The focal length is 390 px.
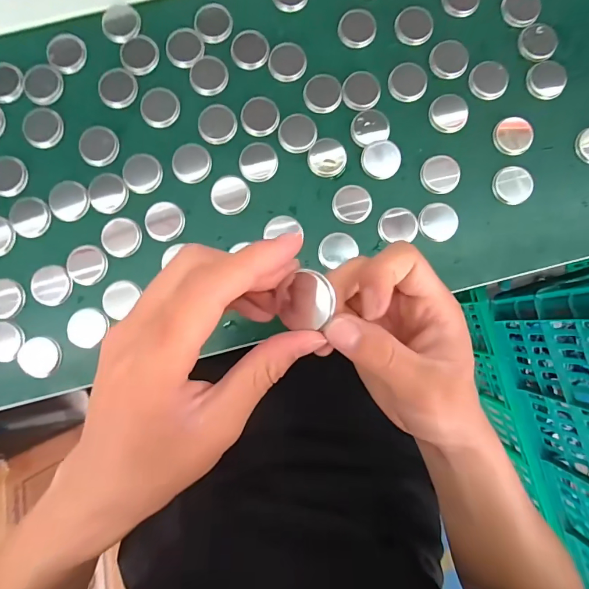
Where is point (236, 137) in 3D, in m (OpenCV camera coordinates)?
(-0.047, -0.128, 0.314)

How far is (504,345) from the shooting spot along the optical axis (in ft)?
2.05

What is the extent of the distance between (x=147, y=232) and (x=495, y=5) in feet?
1.12

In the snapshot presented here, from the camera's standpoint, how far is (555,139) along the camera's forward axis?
0.31 meters

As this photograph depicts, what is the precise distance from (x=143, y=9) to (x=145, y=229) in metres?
0.18

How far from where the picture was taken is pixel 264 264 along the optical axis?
0.16 m

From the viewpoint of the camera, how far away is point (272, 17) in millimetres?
319

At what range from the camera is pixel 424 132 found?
31.1cm

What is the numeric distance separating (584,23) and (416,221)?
22.1 cm

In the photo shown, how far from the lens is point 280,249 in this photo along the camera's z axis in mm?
160

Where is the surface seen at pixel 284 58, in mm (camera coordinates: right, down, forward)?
(-8, -194, 315)

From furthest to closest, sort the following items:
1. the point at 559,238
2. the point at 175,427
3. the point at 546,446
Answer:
the point at 546,446 > the point at 559,238 > the point at 175,427

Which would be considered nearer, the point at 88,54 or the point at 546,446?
the point at 88,54

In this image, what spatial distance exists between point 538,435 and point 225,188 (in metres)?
0.61

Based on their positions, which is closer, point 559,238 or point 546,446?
point 559,238

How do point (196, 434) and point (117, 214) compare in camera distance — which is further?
point (117, 214)

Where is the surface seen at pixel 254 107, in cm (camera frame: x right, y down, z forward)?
(-3.2, -15.2, 31.3)

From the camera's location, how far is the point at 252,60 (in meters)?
0.32

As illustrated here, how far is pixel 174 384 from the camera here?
0.15 m

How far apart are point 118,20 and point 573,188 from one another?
0.40m

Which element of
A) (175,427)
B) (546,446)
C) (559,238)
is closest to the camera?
(175,427)

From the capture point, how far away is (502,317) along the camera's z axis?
61.1cm

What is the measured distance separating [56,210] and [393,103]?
286 mm
